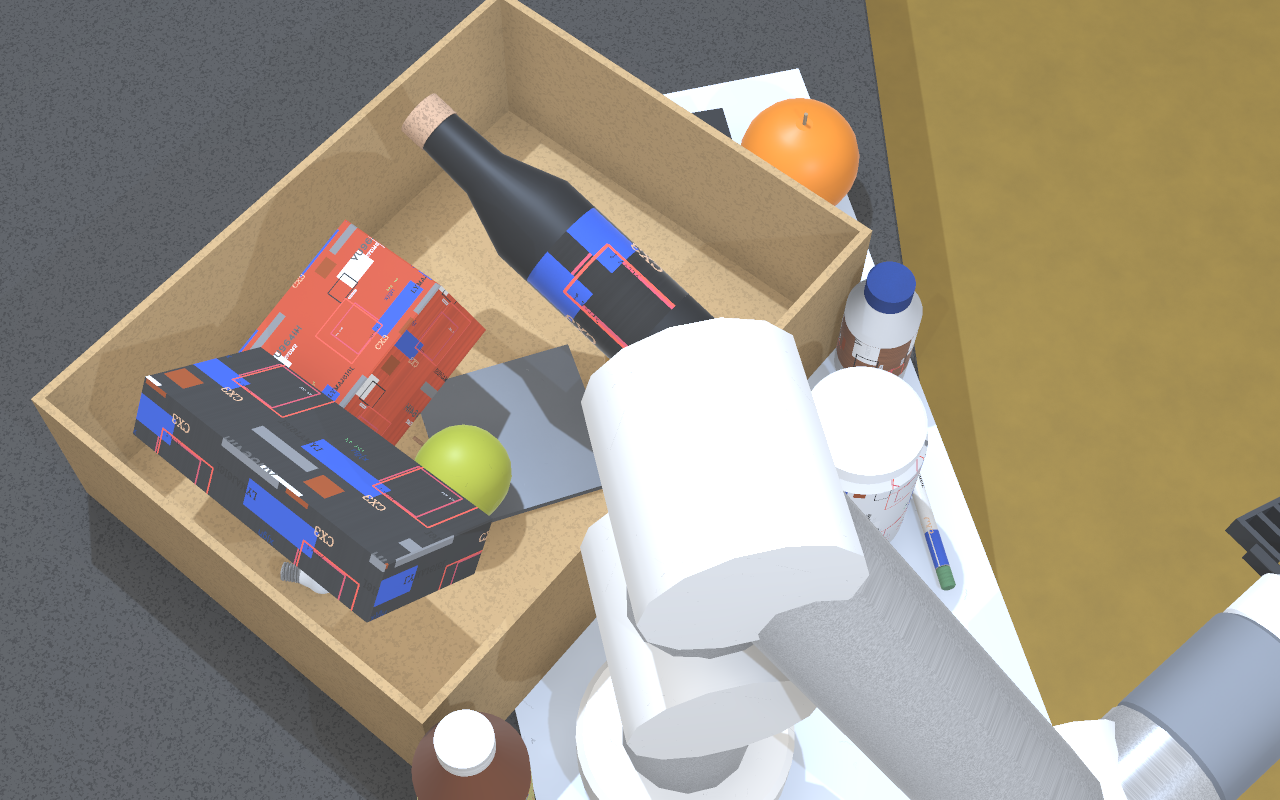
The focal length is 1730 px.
**Question:** Work out how far the bottle at pixel (x=880, y=321) is from the box at pixel (x=312, y=480).
**Answer:** 36.7 centimeters

**Question:** Is the box at pixel (x=312, y=480) set back farther from the camera than the bottle at pixel (x=880, y=321)?
**Answer:** no

**Question:** Let me know the depth of pixel (x=1233, y=13).
**Answer:** 228.8 centimeters

**Question:** Estimate depth: pixel (x=713, y=186).
**Answer:** 112.0 centimeters

**Question:** what is distance between pixel (x=679, y=622) and pixel (x=284, y=322)
**Answer:** 43.8 centimeters

**Question:** Which is closer to the camera if you compare pixel (x=284, y=322) and pixel (x=766, y=80)?
**Answer:** pixel (x=284, y=322)

